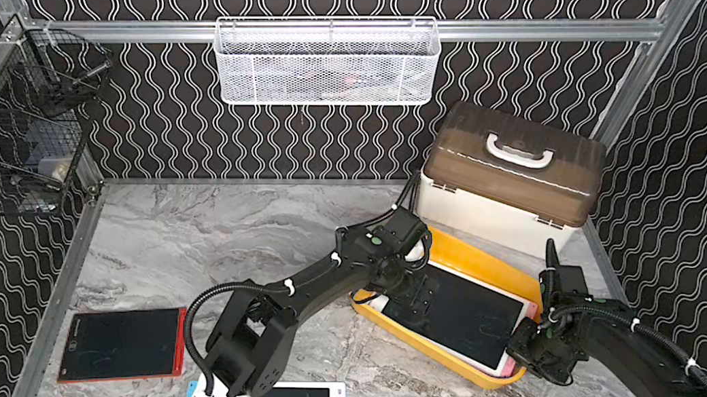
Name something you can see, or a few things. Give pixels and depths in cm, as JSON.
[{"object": "brown white storage case", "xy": [512, 182], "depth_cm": 99.2}]
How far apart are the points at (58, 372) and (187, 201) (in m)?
0.454
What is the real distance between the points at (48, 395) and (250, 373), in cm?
49.5
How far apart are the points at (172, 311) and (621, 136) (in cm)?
102.4
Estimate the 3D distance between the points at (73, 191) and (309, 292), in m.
0.788
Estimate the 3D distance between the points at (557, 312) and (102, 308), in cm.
81.2
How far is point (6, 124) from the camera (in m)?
0.926
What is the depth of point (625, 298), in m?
1.085
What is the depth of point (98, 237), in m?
1.132
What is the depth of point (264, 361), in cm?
60.8
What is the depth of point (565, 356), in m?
0.743
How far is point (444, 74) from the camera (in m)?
1.052
